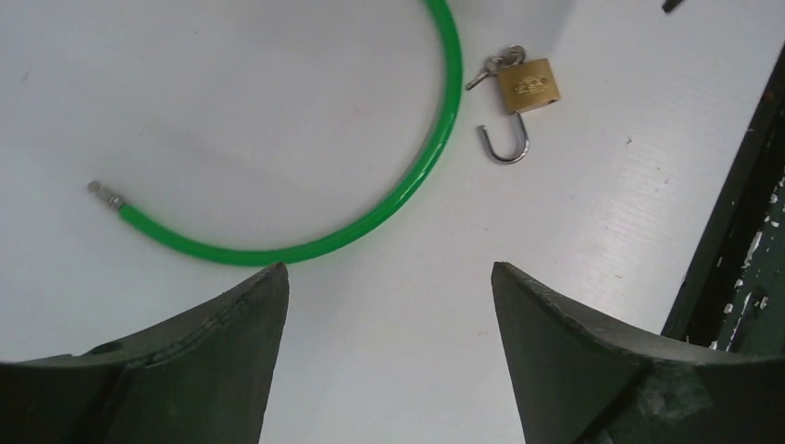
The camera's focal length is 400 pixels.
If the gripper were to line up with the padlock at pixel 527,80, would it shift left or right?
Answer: right
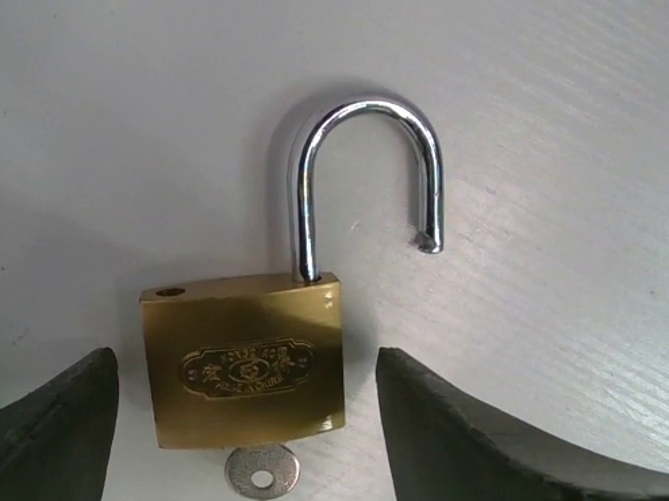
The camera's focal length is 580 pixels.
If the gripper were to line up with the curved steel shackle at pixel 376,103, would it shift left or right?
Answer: right
